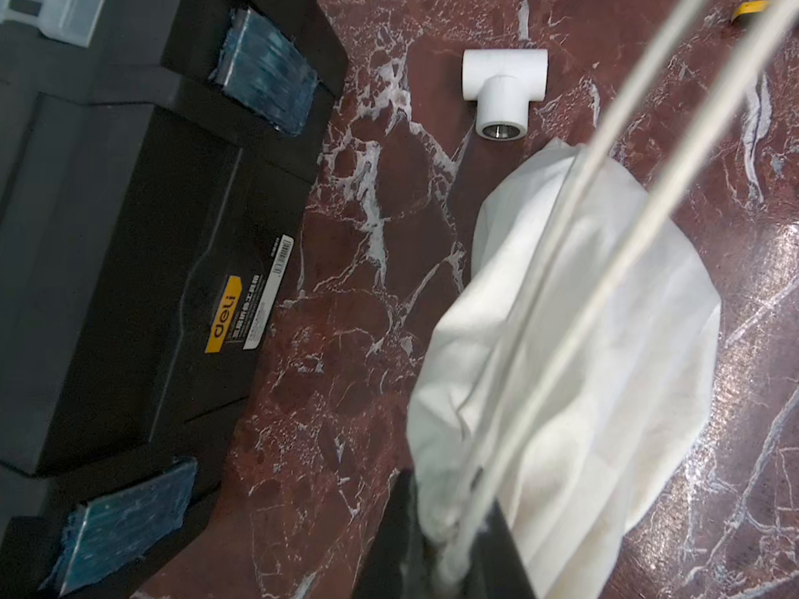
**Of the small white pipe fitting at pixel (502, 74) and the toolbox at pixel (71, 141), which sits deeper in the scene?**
the small white pipe fitting

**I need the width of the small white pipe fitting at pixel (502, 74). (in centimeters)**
roughly 6.0 cm

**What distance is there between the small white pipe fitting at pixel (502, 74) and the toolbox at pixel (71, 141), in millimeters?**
roughly 253 mm

